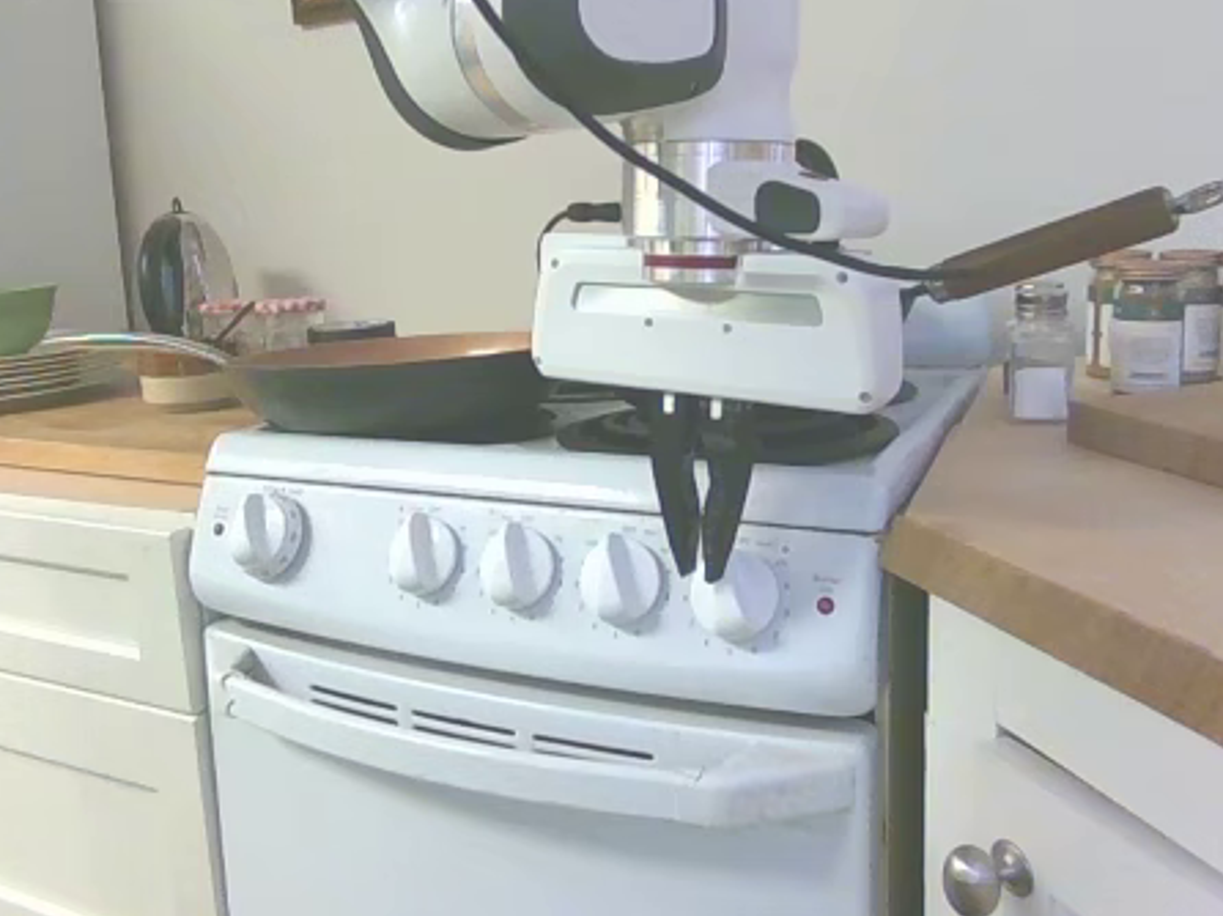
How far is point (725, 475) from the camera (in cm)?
54.5
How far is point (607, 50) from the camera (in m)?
0.445
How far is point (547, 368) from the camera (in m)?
0.598
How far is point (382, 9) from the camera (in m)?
0.530
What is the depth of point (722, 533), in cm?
55.8
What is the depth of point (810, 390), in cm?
50.5
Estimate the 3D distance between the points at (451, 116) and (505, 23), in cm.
9.0
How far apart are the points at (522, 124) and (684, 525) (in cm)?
22.1
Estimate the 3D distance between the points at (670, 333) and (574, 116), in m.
0.133
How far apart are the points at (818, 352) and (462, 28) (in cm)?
21.7
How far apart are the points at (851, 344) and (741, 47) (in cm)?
14.4
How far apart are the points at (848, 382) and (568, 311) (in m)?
0.160
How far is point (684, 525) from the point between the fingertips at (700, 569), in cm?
2.8
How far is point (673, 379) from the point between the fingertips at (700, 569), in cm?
10.4
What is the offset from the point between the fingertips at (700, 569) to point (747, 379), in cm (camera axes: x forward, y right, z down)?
-4.7, 1.6, -10.1
